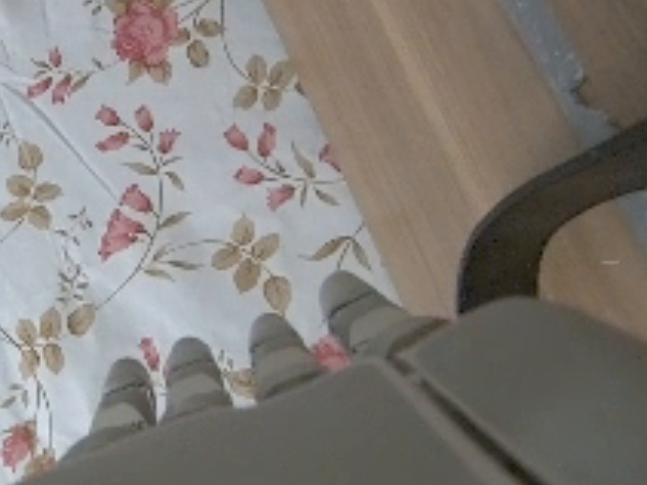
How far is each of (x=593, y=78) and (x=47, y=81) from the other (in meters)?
0.413

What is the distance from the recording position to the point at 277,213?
0.513 metres

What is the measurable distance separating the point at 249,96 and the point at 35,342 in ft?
0.777

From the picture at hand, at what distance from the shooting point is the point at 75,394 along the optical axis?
1.510 ft

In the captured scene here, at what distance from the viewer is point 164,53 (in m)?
0.536

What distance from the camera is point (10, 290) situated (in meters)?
0.473

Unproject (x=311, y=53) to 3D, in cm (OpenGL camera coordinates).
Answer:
(-1.3, 11.7, -48.3)

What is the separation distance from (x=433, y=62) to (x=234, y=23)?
0.851 ft

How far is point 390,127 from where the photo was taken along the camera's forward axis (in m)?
0.409

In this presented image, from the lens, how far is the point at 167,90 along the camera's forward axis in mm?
528

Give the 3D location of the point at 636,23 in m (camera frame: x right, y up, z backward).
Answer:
(0.078, 0.054, -0.220)

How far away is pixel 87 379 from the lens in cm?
46.4

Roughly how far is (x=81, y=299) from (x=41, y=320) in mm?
33

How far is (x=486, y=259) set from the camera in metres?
0.289

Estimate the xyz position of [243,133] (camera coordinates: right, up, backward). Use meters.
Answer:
(-0.063, 0.076, -0.525)

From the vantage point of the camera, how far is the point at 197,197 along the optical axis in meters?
0.509

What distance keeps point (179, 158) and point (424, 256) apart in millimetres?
193

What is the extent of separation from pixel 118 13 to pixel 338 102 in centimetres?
20.5
